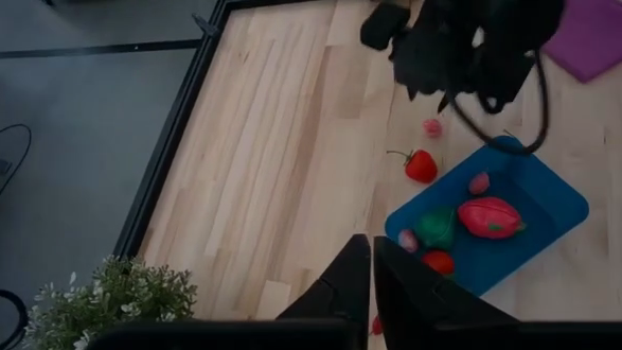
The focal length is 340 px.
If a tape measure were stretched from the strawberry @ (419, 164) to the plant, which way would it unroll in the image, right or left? Left
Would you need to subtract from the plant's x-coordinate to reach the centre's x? No
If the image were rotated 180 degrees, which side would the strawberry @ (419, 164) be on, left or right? Left
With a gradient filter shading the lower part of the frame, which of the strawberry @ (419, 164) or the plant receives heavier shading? The plant
